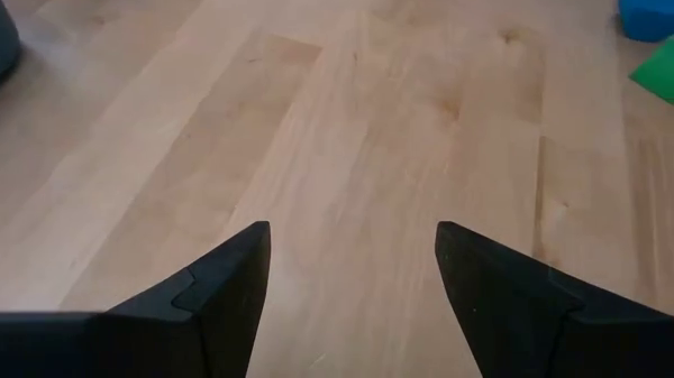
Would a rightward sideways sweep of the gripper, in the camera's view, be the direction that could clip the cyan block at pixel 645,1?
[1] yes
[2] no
[1] yes
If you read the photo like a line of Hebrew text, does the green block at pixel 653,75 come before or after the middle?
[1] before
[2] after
[1] before
